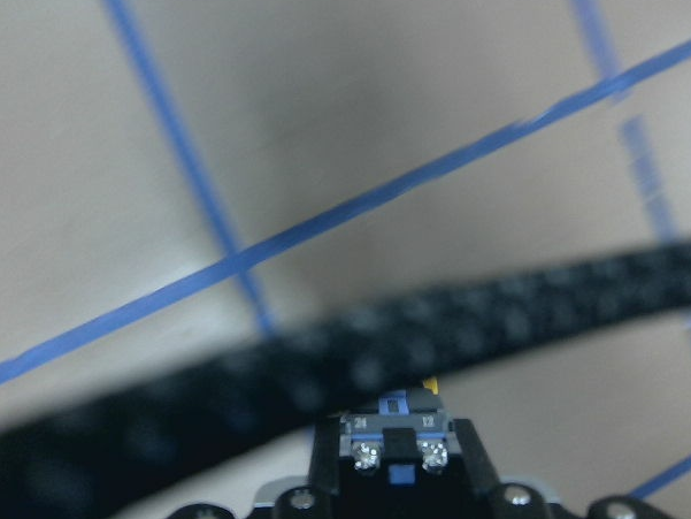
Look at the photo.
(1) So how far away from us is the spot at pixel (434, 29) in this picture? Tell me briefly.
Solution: Looks like 26.9 centimetres.
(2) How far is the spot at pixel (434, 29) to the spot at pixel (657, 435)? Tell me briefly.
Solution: Roughly 26.3 centimetres in a straight line.
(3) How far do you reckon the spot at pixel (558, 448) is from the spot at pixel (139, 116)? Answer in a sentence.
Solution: That's roughly 28.7 centimetres.
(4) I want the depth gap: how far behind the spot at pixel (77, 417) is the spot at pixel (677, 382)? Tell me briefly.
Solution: By about 16.6 centimetres.
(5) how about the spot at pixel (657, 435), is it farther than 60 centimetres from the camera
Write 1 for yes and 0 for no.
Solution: 0
